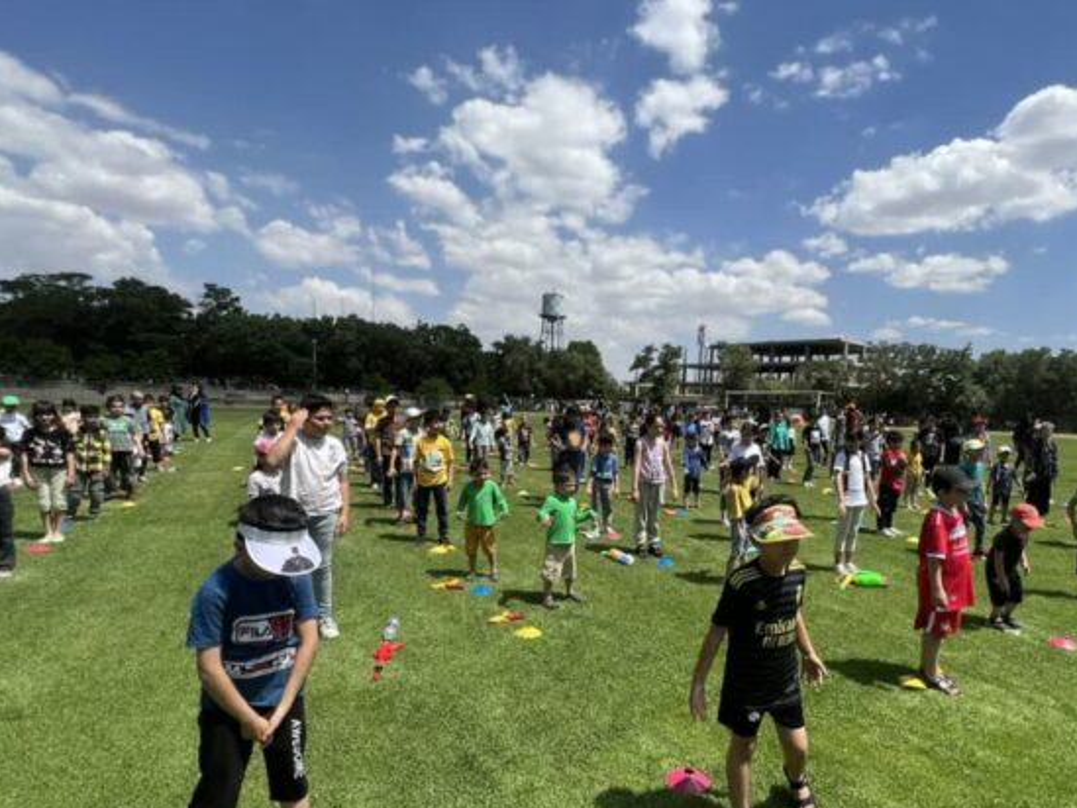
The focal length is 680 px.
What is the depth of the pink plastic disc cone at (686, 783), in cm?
468.0
